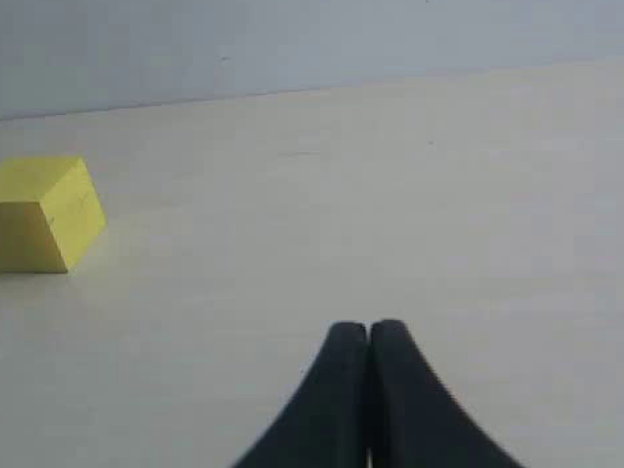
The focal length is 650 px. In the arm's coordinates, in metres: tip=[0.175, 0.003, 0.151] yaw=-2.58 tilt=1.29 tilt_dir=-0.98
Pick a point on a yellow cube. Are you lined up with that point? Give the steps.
Yellow cube: at (36, 216)
Going straight down, the gripper lands: below the picture
Error right in the picture ≈ -0.225 m
Error up in the picture ≈ 0.257 m
Picture right, in the arm's axes = (cos(yaw), sin(yaw)) = (cos(-2.58), sin(-2.58)) = (-0.846, -0.533)
Picture up, in the arm's axes = (-sin(yaw), cos(yaw)) = (0.533, -0.846)
Move = error right × picture right + error up × picture up = -0.225 × (-0.846, -0.533) + 0.257 × (0.533, -0.846) = (0.327, -0.097) m
New position = tip + move = (0.175, 0.003) + (0.327, -0.097) = (0.502, -0.094) m
Length of the move = √(0.327² + (-0.097)²) = 0.341 m
Lined up (within 0.02 m)? 0.341 ≥ 0.02, so no
